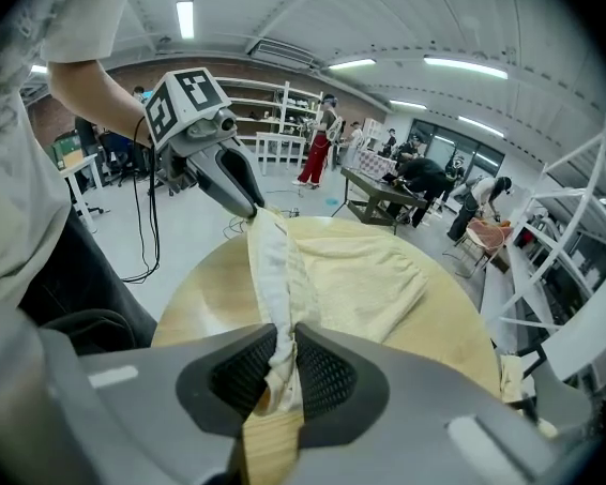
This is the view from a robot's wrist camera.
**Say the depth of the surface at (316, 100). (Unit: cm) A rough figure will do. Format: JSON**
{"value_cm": 350}

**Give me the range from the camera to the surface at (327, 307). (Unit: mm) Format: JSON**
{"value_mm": 197}

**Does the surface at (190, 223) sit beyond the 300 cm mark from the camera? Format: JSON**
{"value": false}

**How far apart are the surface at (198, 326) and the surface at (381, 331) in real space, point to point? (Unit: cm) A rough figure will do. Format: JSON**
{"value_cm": 22}

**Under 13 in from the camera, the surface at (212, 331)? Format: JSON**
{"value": true}

